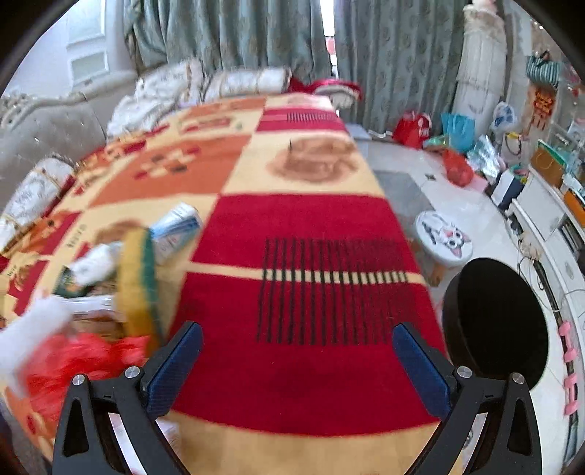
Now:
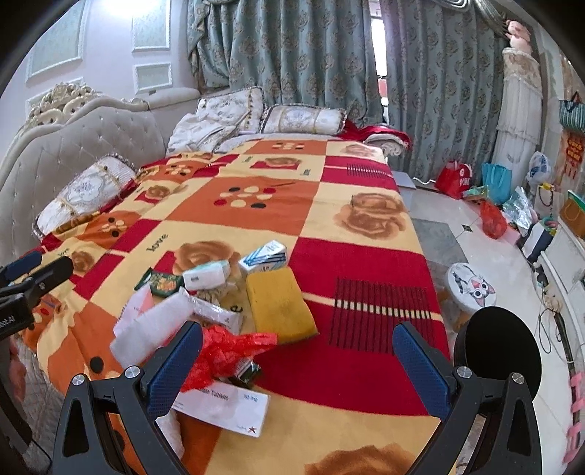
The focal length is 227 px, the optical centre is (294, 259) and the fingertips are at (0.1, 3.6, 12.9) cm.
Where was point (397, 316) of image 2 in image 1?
[358, 283]
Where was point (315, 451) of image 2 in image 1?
out of view
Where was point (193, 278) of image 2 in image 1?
[84, 270]
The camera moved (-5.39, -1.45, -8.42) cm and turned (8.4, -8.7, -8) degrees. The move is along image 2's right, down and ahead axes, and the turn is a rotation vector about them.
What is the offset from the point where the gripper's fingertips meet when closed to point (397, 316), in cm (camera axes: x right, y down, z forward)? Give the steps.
Same point in image 1: (358, 283)
Lens distortion: too large to triangulate
Depth ≈ 26.4 cm
Right of the camera ≈ 13.4 cm
Down from the camera ≈ 7.3 cm
Offset = (right, down, depth) - fingertips = (13.4, 7.3, 26.4) - (0.1, 3.6, 12.9) = (13.3, 3.7, 13.5) cm
Would the fingertips close on that exact spot? no
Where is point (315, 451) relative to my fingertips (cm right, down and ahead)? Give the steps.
Same point in image 1: out of view, so can't triangulate
Depth ≈ 15.3 cm
Right of the camera ≈ 1.9 cm
Down from the camera ≈ 17.7 cm
Offset = (right, down, depth) - fingertips = (1.9, 17.7, 15.3) - (0.1, 3.6, 12.9) = (1.8, 14.1, 2.4) cm
Would the fingertips close on that exact spot? no
